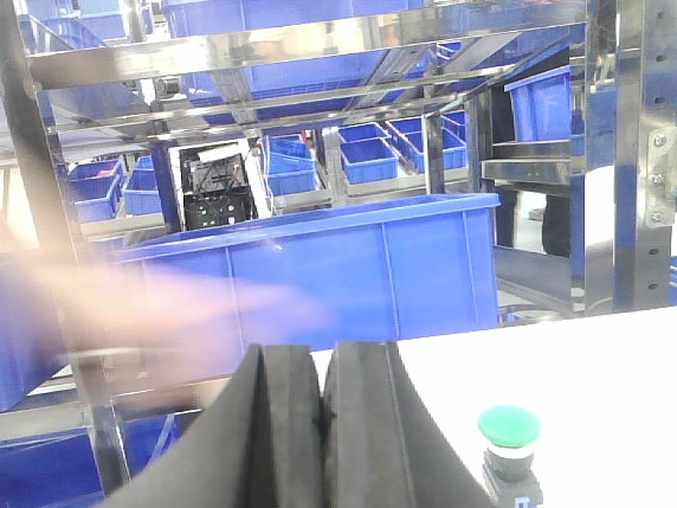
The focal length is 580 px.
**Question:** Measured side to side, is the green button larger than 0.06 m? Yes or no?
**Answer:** No

